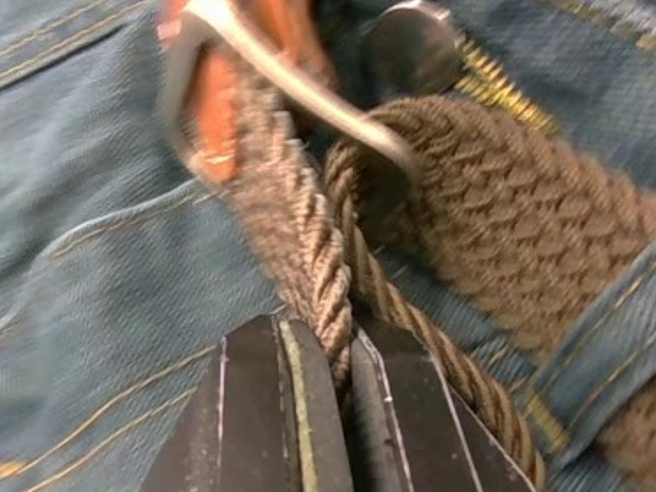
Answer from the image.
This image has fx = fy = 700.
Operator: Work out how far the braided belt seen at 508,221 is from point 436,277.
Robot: My estimate is 0.017 meters.
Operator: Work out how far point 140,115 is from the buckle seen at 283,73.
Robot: My estimate is 0.064 meters.
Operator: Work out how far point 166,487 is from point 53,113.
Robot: My estimate is 0.130 meters.
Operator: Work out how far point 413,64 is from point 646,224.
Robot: My estimate is 0.045 meters.
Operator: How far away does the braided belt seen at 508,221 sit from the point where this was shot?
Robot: Roughly 0.101 meters.
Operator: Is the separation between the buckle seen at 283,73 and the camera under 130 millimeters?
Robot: yes
